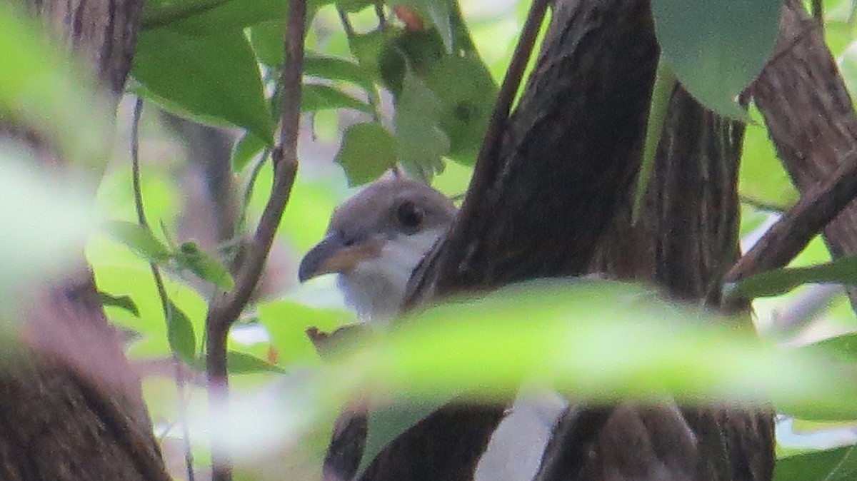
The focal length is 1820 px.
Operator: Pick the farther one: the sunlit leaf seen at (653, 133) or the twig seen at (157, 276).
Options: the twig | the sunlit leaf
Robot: the twig
